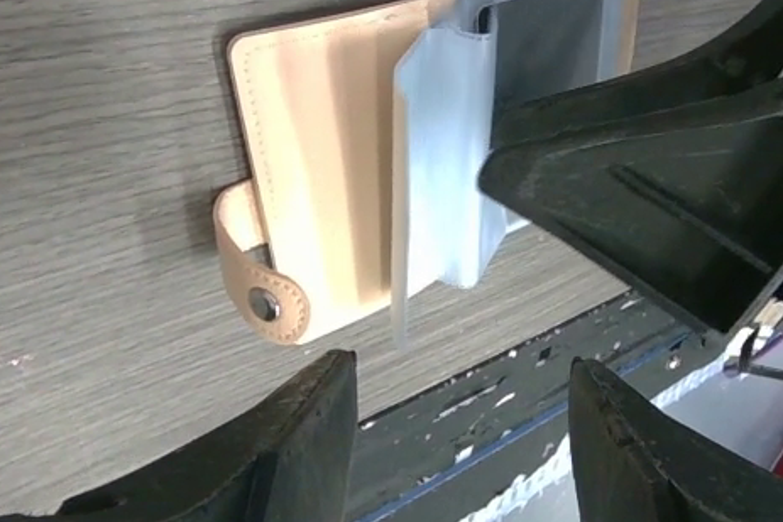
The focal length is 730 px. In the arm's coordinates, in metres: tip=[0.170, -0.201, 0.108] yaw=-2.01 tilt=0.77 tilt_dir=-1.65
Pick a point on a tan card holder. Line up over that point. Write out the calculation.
Tan card holder: pixel (310, 208)
Spot straight below the gripper: (241, 196)
Error right in the picture ≈ 0.019 m
Error up in the picture ≈ -0.010 m
Picture right, in the arm's axes = (cos(yaw), sin(yaw)) = (cos(-2.01), sin(-2.01)) = (-0.425, -0.905)
Picture up, in the arm's axes = (-sin(yaw), cos(yaw)) = (0.905, -0.425)
Move = error right * picture right + error up * picture up = 0.019 * (-0.425, -0.905) + (-0.010) * (0.905, -0.425) = (-0.017, -0.013) m
Target = tip + move = (0.170, -0.201) + (-0.017, -0.013) = (0.153, -0.214) m
Distance to move = sqrt((-0.017)^2 + (-0.013)^2) = 0.021 m
Lined up before the move (within 0.02 m)? 0.021 >= 0.02, so no
